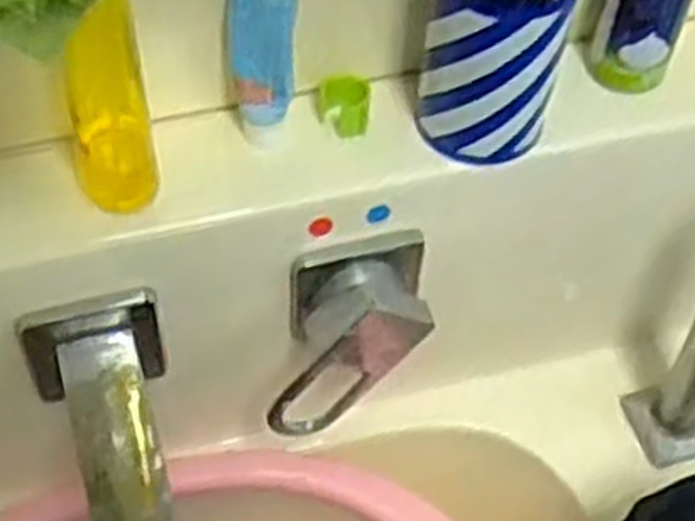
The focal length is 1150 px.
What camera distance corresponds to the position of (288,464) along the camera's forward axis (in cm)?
58.3

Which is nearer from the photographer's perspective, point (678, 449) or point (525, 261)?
point (678, 449)

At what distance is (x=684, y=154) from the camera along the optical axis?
643 mm

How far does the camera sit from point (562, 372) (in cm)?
63.4

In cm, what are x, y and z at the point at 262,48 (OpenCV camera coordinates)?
(-3.4, -8.4, 46.0)

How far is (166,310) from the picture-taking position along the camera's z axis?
0.567 metres

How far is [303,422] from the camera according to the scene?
1.755 ft

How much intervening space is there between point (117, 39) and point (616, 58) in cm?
21.8

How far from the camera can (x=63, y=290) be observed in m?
0.573

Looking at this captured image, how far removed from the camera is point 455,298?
2.218ft

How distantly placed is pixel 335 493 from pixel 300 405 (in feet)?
0.232

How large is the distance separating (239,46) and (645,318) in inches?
11.89

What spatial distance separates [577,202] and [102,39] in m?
0.340

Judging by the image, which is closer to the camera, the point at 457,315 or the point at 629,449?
the point at 629,449

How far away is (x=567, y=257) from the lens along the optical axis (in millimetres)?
674

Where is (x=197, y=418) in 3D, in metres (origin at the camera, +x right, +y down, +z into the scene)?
(-0.077, 0.081, 0.580)

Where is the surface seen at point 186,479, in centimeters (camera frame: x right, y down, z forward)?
(-8.2, 11.1, 57.7)

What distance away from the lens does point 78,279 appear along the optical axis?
1.870ft

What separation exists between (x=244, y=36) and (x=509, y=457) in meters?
0.288

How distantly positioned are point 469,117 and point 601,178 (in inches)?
8.03
